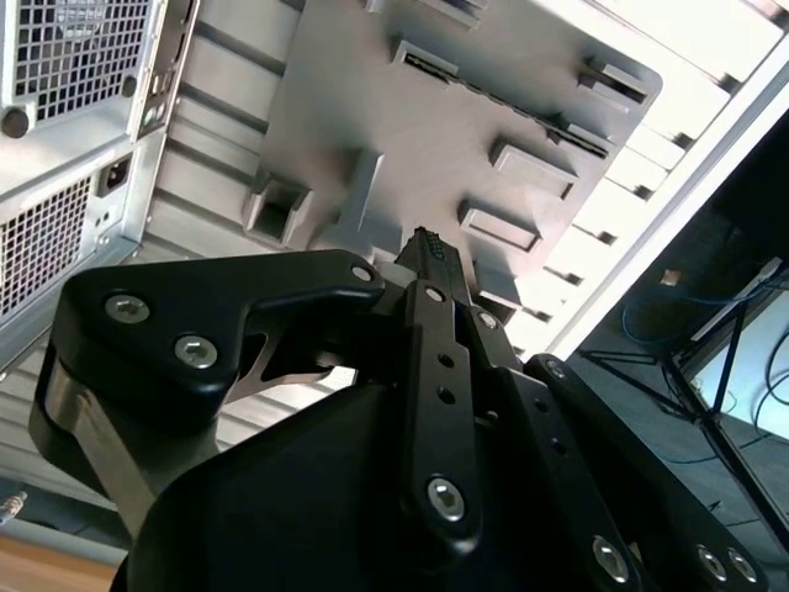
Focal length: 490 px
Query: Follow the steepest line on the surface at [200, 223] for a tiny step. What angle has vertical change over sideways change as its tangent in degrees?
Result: 0
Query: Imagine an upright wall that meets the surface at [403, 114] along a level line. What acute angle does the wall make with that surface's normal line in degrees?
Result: 0
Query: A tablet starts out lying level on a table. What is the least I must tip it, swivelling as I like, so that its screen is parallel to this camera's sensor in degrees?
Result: 32
